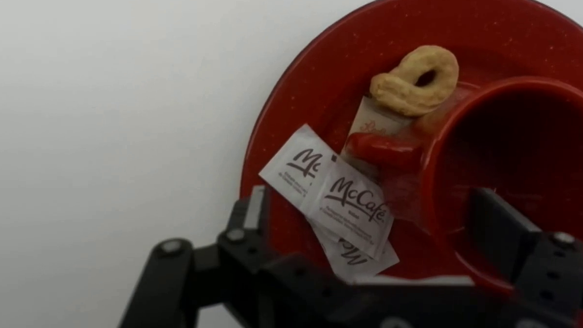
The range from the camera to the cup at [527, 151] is eight inches.
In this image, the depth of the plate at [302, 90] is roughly eight inches.
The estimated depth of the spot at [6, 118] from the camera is nine inches.
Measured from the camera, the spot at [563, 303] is three inches away.
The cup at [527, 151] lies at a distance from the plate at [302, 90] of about five inches.
